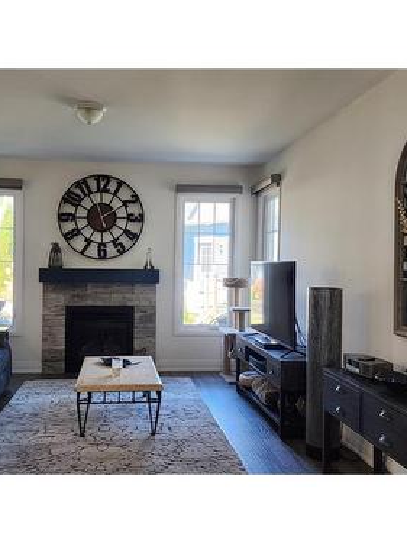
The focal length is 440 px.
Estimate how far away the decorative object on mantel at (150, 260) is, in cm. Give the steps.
Edges: (148, 247), (152, 269)
Actual size ≈ 28.5 cm
Size in the image = √((152 - 148)² + (269 - 247)²) = 22 px
Distance from the camera = focal length × actual size / size in the image = 440 × 28.5 / 22 = 570.0 cm
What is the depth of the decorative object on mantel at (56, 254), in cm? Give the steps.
Edges: (55, 241), (55, 268)
Actual size ≈ 32.5 cm
Size in the image = 268 - 241 = 27 px
Distance from the camera = focal length × actual size / size in the image = 440 × 32.5 / 27 = 529.6 cm
